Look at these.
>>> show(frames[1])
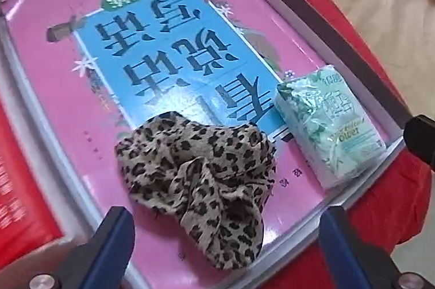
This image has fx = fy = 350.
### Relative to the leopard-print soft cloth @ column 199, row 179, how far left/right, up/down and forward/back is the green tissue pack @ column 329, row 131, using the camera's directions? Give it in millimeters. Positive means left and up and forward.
[-82, 26, 33]

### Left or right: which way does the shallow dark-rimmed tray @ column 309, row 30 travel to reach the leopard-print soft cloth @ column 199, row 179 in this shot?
left

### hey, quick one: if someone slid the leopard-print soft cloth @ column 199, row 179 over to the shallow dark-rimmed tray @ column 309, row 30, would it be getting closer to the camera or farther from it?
farther

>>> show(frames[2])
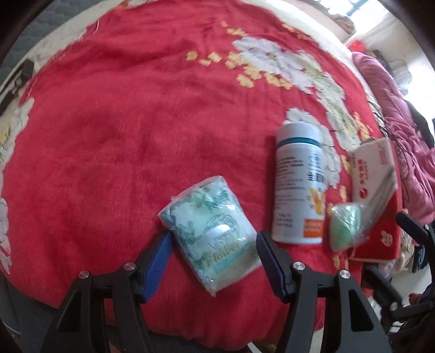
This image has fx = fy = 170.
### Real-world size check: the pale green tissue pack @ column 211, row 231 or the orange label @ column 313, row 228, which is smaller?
orange label

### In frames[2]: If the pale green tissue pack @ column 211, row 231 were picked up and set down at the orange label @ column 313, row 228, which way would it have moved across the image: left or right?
right

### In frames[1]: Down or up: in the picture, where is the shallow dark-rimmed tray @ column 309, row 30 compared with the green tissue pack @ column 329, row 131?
up

